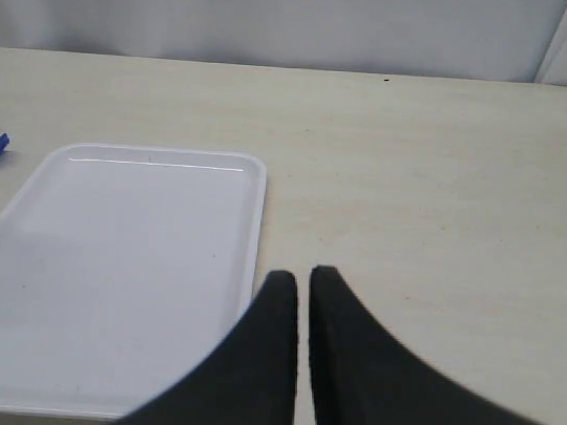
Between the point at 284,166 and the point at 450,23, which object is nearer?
the point at 284,166

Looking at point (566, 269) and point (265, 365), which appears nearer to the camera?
point (265, 365)

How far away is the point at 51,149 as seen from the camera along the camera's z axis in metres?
0.518

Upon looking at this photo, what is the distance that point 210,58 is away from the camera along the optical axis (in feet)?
2.356

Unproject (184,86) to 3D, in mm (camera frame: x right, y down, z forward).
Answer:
(-126, -160, 649)

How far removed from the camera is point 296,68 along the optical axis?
28.06 inches

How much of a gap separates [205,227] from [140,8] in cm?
39.7

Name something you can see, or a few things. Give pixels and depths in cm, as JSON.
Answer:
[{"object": "tray", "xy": [135, 270], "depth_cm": 39.1}]

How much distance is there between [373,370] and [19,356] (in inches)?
12.49

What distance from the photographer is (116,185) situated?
0.472m

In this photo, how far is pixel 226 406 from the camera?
63mm

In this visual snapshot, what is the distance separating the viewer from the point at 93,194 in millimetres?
459

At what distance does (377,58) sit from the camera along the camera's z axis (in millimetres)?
695

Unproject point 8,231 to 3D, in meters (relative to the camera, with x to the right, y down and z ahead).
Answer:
(-0.213, 0.014, 0.406)

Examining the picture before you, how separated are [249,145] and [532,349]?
1.056 feet

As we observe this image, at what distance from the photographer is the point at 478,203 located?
0.483 metres

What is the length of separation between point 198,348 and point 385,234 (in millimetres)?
187

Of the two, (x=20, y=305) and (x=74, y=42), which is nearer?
(x=20, y=305)
